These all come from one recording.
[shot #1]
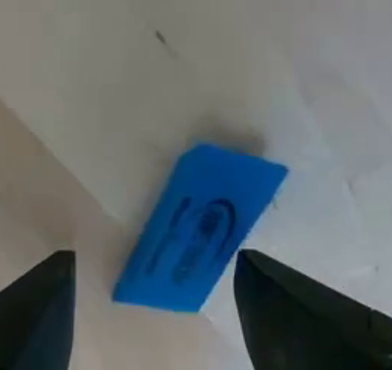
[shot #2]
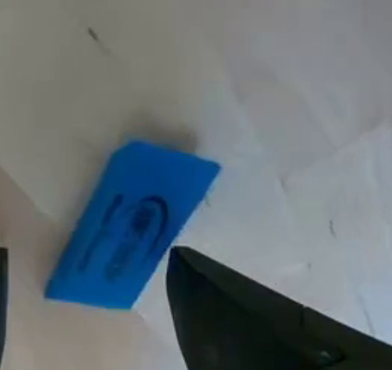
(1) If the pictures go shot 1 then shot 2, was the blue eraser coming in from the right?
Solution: yes
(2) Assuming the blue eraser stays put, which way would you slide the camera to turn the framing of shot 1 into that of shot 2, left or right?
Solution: right
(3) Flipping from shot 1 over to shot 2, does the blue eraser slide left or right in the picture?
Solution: left
